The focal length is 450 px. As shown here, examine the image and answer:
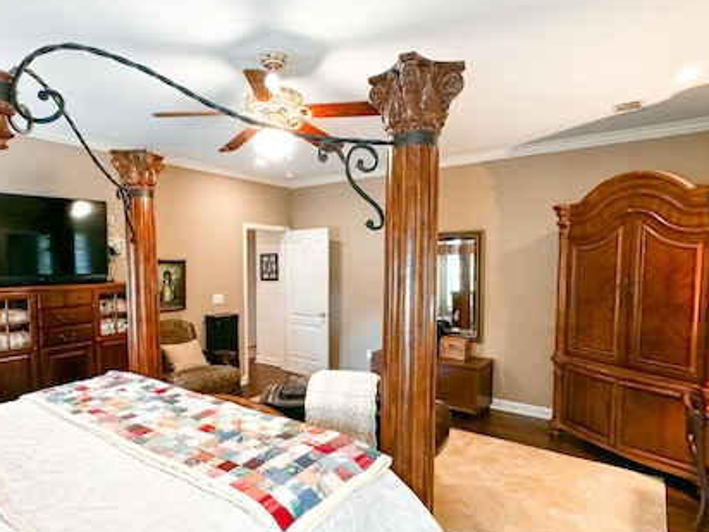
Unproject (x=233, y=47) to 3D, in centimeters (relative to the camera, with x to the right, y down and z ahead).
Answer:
(-66, -114, 236)

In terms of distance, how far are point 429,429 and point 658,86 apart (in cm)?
283

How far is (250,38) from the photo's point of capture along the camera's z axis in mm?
2284

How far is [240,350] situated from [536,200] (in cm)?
367

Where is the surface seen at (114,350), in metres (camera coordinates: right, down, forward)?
(-2.16, 0.75, 3.66)

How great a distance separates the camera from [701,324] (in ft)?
11.2

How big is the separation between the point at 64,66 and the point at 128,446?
7.32 ft

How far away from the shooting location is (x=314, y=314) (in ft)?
19.4

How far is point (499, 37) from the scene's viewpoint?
2509 mm

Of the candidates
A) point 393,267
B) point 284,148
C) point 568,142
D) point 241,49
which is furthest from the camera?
point 568,142

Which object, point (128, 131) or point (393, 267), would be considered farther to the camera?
point (128, 131)

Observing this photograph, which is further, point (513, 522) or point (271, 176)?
point (271, 176)

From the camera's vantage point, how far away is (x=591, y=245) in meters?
4.01

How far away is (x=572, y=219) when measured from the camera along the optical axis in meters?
4.16

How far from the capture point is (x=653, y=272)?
11.9 feet

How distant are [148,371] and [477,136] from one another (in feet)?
11.4

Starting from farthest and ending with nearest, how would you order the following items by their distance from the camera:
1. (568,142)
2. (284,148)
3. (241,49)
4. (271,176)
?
(271,176) > (568,142) > (284,148) > (241,49)

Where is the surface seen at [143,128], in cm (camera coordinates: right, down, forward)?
(-181, -116, 363)

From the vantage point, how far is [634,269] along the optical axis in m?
3.70

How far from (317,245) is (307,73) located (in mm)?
3287

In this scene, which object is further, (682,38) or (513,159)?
(513,159)

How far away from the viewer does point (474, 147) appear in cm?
479

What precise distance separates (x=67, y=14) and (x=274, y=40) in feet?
3.20
